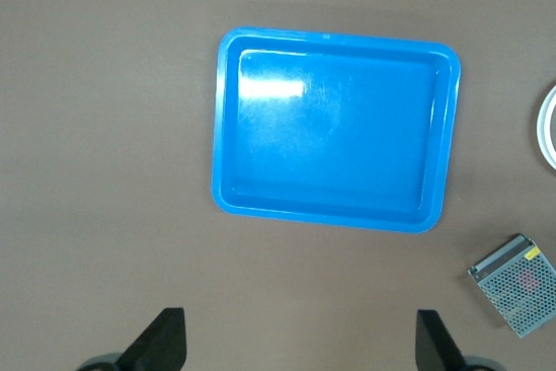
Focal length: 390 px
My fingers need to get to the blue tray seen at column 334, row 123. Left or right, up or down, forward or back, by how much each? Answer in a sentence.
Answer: It's 23 mm right, 113 mm up and 424 mm forward.
